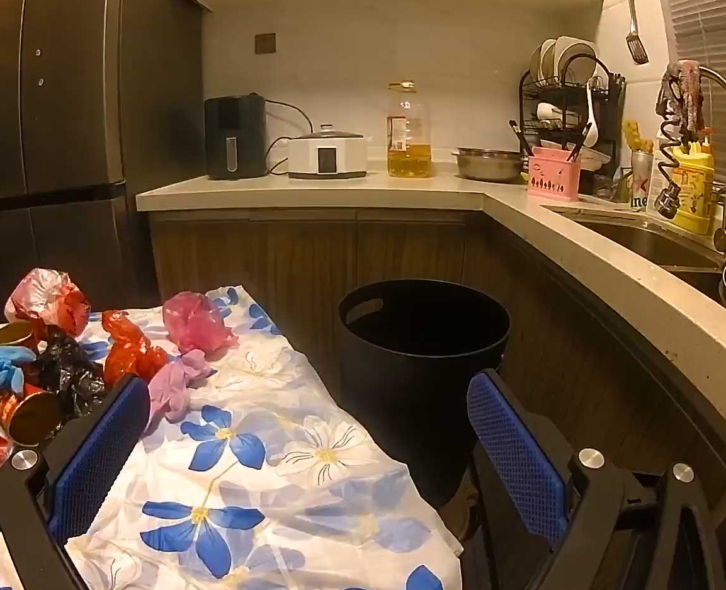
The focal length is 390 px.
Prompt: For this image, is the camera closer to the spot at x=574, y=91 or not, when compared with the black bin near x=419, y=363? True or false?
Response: False.

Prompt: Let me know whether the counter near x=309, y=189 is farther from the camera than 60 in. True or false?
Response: False.

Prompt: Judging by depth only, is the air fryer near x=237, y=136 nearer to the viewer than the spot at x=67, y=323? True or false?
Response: False.

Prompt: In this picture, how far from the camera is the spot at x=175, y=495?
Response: About 0.282 m from the camera.

